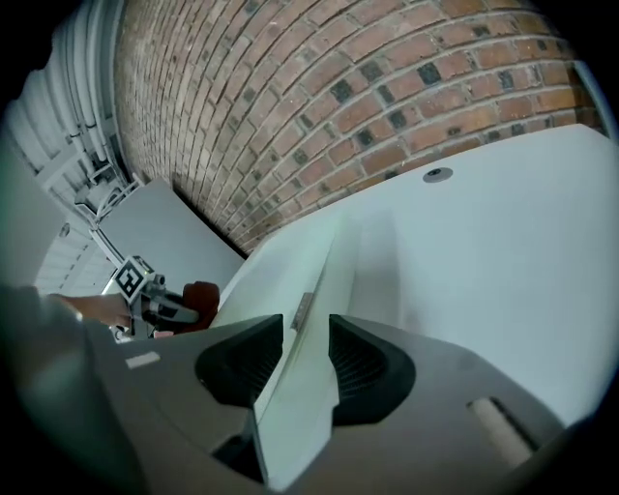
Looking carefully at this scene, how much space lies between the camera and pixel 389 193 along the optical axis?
0.275 meters

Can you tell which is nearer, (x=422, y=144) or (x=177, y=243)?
(x=422, y=144)

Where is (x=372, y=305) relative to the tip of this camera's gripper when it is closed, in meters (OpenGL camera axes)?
(0.079, -0.015, -0.043)

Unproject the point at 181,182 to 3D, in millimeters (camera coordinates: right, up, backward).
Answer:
(-820, 403, -722)

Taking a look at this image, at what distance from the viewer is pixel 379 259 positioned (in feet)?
0.611

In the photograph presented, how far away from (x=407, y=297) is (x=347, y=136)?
357 mm

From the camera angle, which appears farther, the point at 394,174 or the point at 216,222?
the point at 216,222

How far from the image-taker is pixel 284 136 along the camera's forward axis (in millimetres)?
352

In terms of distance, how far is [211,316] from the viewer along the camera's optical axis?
0.833 feet

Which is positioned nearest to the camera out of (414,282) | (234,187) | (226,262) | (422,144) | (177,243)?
(414,282)

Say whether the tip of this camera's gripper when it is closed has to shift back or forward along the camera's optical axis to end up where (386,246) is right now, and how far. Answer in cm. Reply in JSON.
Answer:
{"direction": "forward", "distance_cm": 8.7}

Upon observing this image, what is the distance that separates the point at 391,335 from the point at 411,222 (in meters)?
0.184

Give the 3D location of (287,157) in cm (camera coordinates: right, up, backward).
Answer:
(-6.3, 26.3, -39.8)

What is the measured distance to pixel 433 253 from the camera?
13.5cm

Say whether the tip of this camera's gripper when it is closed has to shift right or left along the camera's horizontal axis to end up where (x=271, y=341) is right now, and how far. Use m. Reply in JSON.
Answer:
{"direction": "left", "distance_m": 0.018}

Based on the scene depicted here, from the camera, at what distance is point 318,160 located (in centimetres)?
37.4

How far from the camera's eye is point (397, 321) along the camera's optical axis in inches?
4.67

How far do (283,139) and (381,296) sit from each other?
0.441 metres

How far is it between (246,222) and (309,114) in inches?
23.95

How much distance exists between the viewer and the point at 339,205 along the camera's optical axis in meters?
0.401

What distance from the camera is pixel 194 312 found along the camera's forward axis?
231mm

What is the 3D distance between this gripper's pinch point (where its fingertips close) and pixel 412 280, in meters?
0.122

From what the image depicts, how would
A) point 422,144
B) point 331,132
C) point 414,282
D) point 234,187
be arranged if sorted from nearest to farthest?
point 414,282 < point 422,144 < point 331,132 < point 234,187

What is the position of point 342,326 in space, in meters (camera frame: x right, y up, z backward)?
(0.021, -0.049, -0.081)

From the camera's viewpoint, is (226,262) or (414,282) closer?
(414,282)

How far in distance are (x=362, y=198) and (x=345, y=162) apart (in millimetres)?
108

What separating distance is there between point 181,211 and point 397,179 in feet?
3.579
